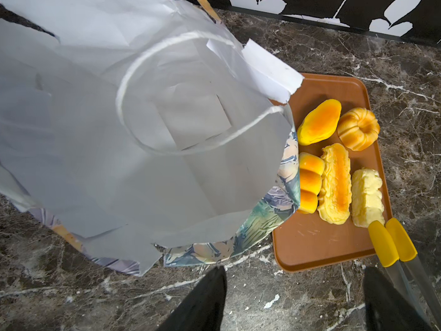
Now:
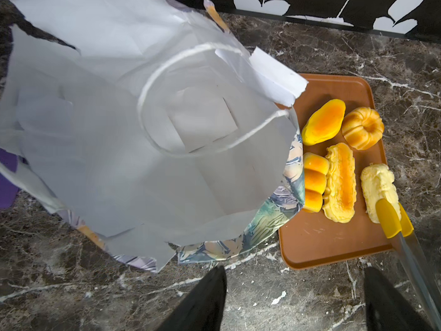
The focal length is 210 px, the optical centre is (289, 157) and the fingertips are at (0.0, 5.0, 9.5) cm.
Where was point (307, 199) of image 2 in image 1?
[302, 199]
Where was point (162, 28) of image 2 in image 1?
[151, 18]
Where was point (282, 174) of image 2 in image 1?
[276, 174]
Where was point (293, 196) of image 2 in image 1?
[288, 196]
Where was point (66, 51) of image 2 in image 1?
[44, 38]
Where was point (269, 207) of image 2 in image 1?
[263, 208]
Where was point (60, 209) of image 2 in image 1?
[32, 207]
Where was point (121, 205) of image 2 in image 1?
[102, 204]
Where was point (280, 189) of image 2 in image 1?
[274, 189]
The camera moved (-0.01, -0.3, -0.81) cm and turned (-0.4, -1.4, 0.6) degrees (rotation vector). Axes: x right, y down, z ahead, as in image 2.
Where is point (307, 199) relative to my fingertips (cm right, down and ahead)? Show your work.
Match in image 1: (302, 199)
Lens distortion: small
With the camera's turn undone = (302, 199) rotated by (0.4, 1.4, -0.6) degrees = (308, 197)
Shift in y = 197 − 199 = -2 px, too small to triangulate
Estimated depth ≈ 34.9 cm
Right of the camera ≈ 3.0 cm
Down from the camera ≈ 6.5 cm
From the fingertips = (right, down, depth) − fingertips = (3.0, 6.5, 34.9) − (0.0, 5.0, 9.5) = (3.0, 1.5, 25.4) cm
Would closing now pinch that exact spot? no
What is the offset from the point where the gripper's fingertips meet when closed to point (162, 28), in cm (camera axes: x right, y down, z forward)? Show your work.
Match in image 1: (151, 18)
Lens distortion: small, but non-square pixels can throw off triangulation
Estimated depth ≈ 19.5 cm
Right of the camera ≈ -11.7 cm
Down from the camera ≈ -11.2 cm
From the fingertips = (right, down, depth) − fingertips = (-11.7, -11.2, 19.5) − (0.0, 5.0, 9.5) = (-11.7, -16.2, 10.0) cm
Would closing now pinch that exact spot? no
